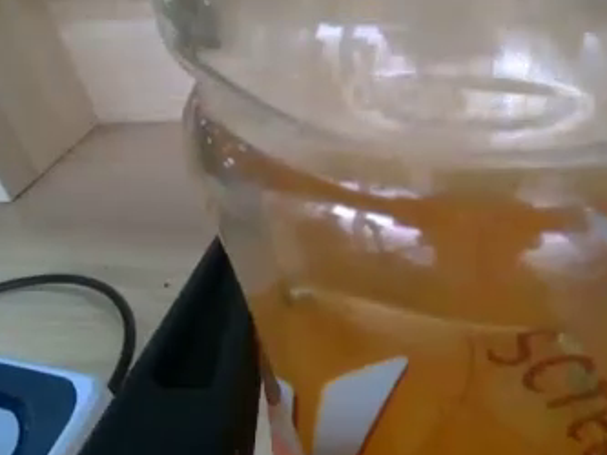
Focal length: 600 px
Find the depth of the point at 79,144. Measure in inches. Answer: 15.3
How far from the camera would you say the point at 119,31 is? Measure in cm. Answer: 36.5
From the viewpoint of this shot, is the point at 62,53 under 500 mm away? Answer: yes
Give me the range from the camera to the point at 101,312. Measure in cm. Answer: 25.9
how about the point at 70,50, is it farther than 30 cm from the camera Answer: yes
